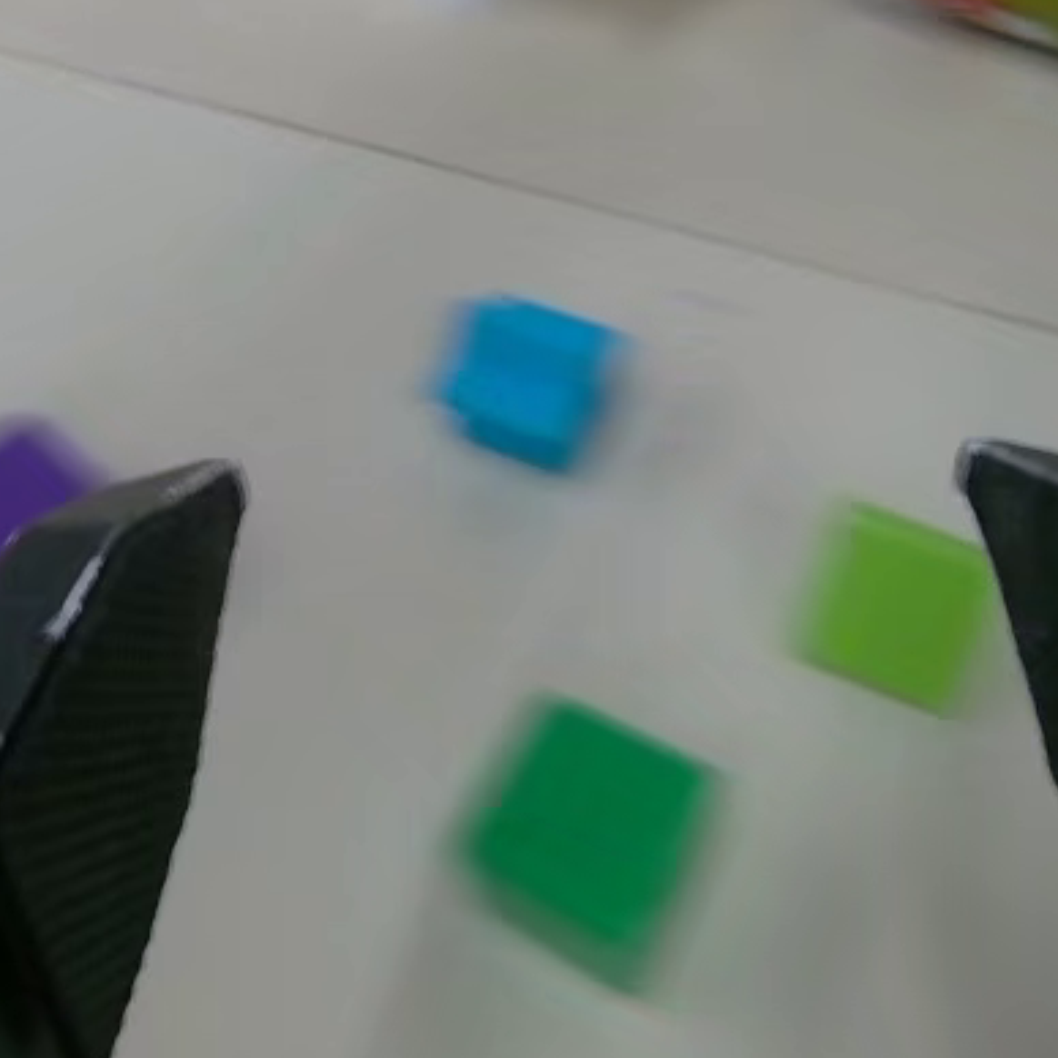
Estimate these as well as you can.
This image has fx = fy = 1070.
Measure the width of the dark green plastic cube @ <584, 824> from the image. Use cm. Tell me briefly. roughly 2.8 cm
